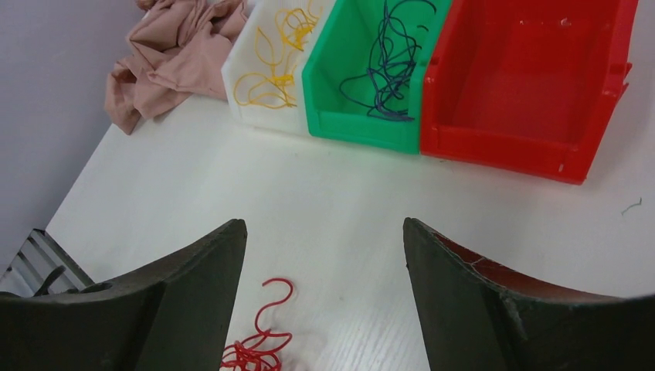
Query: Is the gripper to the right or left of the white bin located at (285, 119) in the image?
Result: Right.
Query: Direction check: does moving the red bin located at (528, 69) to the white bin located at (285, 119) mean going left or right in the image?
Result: Left.
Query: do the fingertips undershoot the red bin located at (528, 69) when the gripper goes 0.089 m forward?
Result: Yep.
